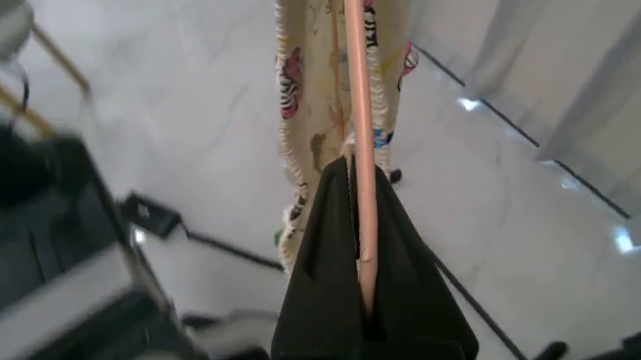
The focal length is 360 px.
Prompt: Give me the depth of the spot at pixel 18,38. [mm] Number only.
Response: 1053

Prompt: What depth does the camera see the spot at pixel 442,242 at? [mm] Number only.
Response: 1216

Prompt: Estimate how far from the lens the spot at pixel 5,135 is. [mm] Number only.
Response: 374

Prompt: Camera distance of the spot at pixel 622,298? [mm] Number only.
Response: 1118

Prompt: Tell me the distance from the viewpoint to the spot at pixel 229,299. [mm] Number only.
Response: 1078

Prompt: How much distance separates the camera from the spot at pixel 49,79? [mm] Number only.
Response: 1609

